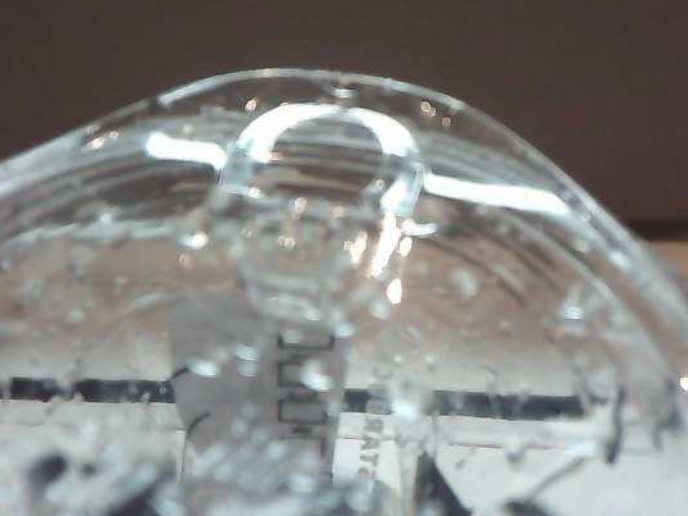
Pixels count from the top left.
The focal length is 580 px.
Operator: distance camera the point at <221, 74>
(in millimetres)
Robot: 318 mm
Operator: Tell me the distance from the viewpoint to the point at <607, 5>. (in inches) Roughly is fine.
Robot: 11 in
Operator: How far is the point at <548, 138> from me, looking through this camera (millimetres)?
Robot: 322 mm
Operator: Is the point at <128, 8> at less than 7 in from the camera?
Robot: nope
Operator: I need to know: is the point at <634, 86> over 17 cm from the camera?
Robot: yep
